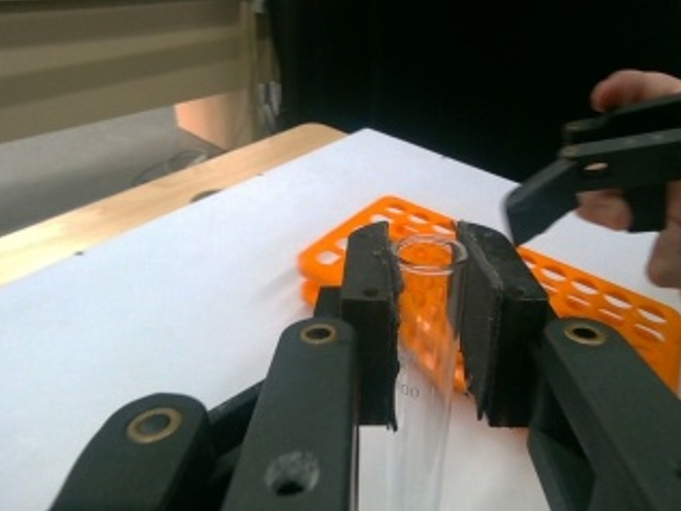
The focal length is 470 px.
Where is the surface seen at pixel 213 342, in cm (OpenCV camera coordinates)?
(-8.7, 6.0, 33.0)

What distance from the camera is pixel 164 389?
29.8cm

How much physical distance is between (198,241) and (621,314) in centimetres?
34.1

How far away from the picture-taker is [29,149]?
208.7 cm

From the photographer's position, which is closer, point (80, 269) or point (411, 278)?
point (411, 278)

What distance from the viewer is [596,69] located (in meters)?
0.925

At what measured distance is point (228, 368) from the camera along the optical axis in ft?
1.025

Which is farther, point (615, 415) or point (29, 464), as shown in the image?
point (29, 464)

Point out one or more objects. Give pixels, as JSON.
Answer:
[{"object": "clear test tube", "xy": [426, 320]}]

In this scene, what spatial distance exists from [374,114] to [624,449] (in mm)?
1463

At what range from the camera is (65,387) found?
0.976 ft

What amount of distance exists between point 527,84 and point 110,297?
3.293 ft

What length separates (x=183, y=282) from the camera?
379 mm

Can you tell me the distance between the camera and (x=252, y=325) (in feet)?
1.130

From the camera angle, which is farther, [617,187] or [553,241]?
[553,241]

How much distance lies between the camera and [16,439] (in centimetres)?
26.9

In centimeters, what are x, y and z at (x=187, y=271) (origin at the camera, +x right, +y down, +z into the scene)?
(-12.4, 1.3, 39.1)

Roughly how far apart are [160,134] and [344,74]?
1.190 meters
